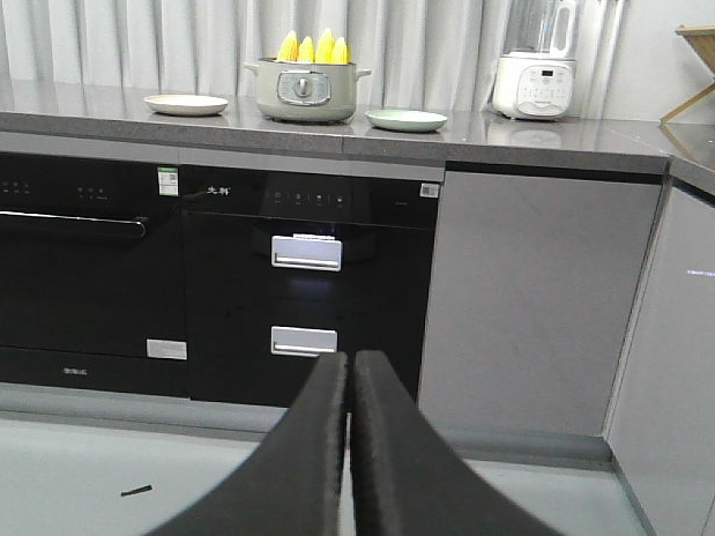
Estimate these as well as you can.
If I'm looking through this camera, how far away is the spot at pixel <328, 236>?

Close to 1.298m.

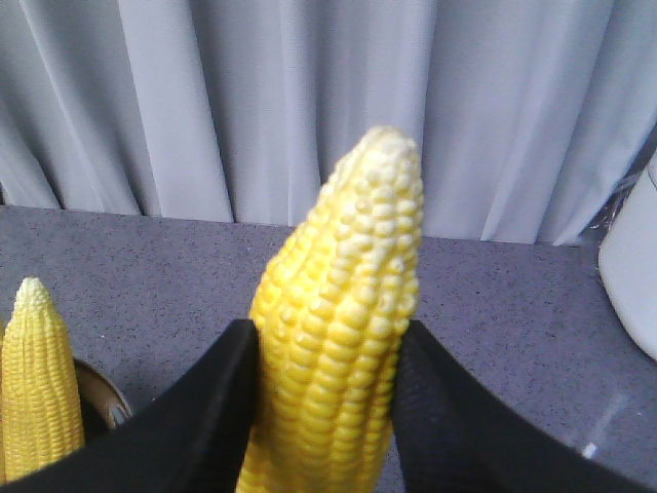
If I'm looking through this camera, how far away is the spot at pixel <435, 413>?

Close to 0.083m.

